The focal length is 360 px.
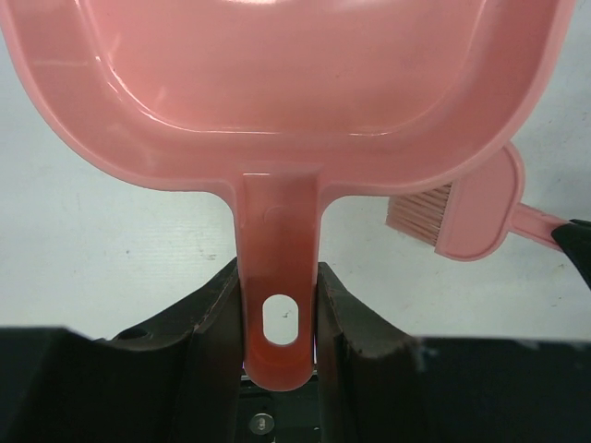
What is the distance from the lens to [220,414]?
0.09m

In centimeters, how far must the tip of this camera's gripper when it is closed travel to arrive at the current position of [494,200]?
20.8

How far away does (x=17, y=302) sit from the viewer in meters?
0.38

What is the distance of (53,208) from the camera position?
1.170 feet

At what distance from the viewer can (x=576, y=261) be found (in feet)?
0.79

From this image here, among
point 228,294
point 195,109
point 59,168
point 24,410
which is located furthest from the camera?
point 59,168

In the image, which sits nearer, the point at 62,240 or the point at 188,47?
the point at 188,47

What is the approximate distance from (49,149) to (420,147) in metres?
0.36

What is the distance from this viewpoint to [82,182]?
0.35 m

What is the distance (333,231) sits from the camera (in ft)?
1.26

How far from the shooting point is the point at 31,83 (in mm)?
96

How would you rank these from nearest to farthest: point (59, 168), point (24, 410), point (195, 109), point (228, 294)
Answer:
point (24, 410)
point (228, 294)
point (195, 109)
point (59, 168)

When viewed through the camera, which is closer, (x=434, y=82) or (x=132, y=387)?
(x=132, y=387)

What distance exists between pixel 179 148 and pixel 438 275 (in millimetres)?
358

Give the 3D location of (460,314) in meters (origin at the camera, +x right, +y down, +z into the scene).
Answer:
(0.194, 0.103, 0.421)

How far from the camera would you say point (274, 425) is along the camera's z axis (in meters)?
0.43

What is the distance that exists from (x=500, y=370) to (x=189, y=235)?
1.194 feet

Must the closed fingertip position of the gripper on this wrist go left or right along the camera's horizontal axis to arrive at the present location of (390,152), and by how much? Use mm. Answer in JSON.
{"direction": "right", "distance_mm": 36}

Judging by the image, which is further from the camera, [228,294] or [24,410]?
[228,294]

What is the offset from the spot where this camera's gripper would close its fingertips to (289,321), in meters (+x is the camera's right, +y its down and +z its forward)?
(0.000, 0.090, 0.258)

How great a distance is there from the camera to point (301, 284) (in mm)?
121

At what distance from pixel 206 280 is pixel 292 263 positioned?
0.29 metres

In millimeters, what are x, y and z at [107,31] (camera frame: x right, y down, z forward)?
(-58, -60, 111)

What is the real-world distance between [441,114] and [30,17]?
4.76 inches

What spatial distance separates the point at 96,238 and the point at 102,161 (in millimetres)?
303

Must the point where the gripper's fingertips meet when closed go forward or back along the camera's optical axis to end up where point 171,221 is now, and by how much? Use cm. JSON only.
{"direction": "forward", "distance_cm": 21.9}

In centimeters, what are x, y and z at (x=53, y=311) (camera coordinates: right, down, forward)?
(-25.8, 9.2, 38.5)
